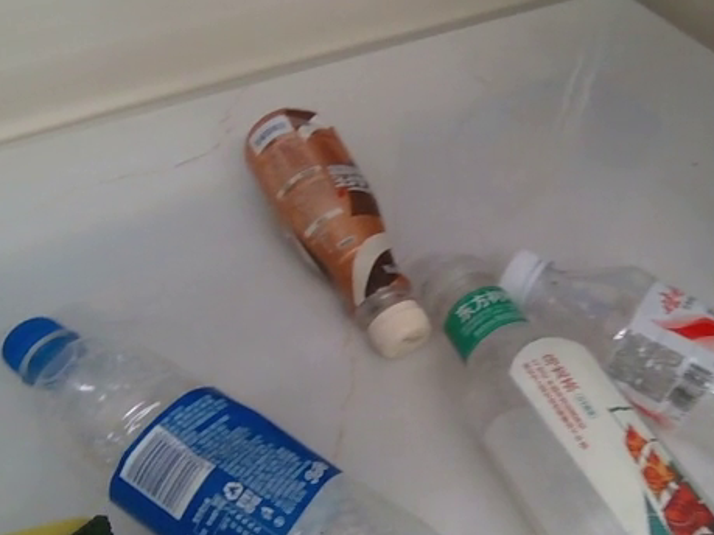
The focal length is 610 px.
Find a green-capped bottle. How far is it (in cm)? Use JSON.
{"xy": [591, 468], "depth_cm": 24.6}
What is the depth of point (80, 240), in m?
0.38
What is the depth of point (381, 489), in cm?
30.0
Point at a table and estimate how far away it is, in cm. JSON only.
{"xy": [560, 87], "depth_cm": 52.6}
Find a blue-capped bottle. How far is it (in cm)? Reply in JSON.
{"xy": [226, 507], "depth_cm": 23.6}
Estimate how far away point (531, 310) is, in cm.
33.4
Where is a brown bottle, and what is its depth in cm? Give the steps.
Pixel: (324, 215)
Edges: (269, 113), (412, 349)
Size in pixels = √((412 - 269)² + (349 - 113)²) = 276 px
Actual size ≈ 16.5 cm
Depth = focal length × actual size / size in pixels = 610 × 16.5 / 276 = 36.5 cm
